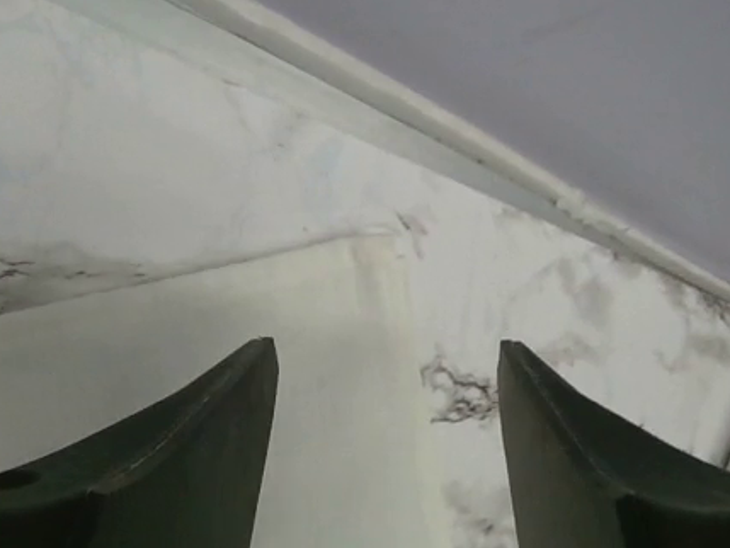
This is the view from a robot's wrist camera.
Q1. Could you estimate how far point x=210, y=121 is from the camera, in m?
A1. 0.190

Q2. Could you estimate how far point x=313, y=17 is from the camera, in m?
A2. 0.201

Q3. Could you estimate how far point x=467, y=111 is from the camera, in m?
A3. 0.243

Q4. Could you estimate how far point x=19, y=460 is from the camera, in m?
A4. 0.157

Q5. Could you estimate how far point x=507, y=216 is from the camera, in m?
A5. 0.262

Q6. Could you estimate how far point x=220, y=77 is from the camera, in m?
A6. 0.193

